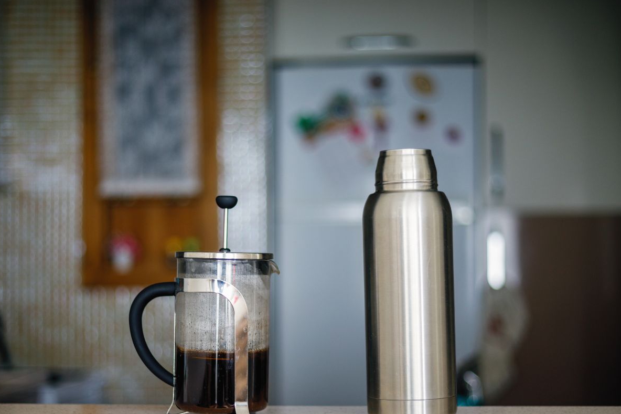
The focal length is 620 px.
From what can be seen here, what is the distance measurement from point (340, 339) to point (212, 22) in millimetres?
1380

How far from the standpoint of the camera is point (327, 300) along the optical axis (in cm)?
249

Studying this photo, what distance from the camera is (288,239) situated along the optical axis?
2502 mm

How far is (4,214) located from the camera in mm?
2537

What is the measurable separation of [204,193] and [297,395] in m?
0.89

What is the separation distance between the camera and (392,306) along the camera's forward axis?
1.92ft

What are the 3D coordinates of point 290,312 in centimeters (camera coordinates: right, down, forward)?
(-8, 42, 249)

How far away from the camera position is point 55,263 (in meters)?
2.51

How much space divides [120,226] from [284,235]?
68 centimetres

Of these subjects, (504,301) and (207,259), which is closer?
(207,259)

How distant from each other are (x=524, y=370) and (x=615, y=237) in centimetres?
63

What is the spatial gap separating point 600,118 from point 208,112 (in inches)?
62.4

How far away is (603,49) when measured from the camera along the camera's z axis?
99.2 inches

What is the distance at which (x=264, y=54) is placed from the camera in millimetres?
2503

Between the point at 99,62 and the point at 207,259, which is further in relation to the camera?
the point at 99,62

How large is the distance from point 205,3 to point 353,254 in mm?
1181

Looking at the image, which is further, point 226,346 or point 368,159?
point 368,159

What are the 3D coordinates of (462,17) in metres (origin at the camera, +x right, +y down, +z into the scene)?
(0.61, -0.77, 2.51)

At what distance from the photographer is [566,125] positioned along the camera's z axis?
8.25ft

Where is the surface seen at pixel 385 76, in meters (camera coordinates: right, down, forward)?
(0.30, -0.53, 2.53)

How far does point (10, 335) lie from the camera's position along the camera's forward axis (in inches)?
99.1
